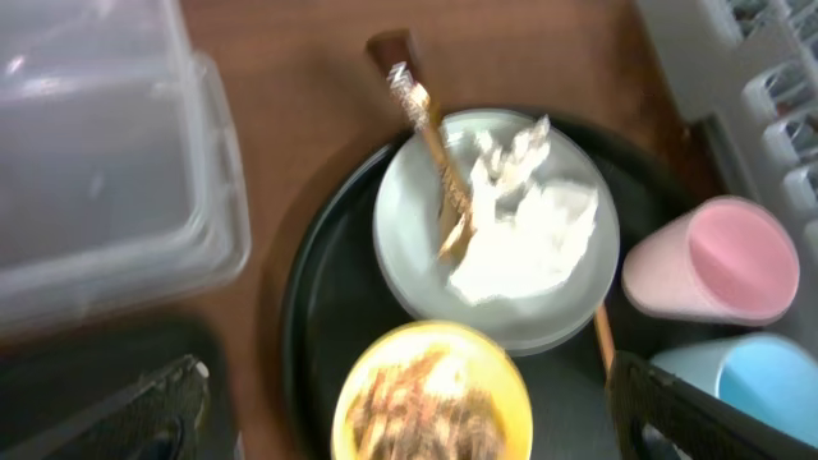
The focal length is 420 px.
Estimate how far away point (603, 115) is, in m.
0.39
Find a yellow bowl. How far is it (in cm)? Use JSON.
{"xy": [401, 345], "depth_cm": 26.4}
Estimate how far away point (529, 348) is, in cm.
28.8
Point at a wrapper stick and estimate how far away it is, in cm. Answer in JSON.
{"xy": [390, 49], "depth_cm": 29.5}
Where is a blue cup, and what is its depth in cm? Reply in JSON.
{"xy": [754, 369], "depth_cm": 26.5}
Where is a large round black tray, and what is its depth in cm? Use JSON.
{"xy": [341, 307], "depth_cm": 30.4}
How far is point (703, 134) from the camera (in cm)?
37.9
